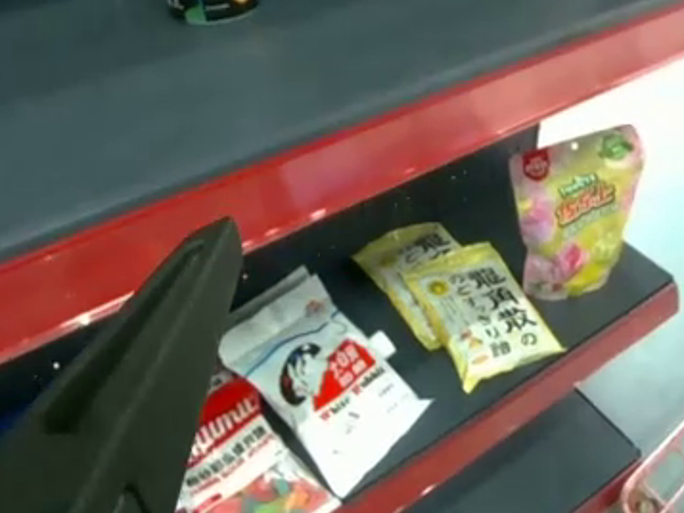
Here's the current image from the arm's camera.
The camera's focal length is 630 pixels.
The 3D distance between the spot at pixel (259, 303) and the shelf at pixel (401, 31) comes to 17.4 in.
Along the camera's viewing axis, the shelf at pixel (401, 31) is 16.1 in out.
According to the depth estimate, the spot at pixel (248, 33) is 17.2 in from the camera.
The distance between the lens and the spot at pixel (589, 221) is 27.2 in.
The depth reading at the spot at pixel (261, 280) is 30.7 in.
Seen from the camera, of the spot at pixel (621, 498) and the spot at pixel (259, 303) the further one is the spot at pixel (621, 498).
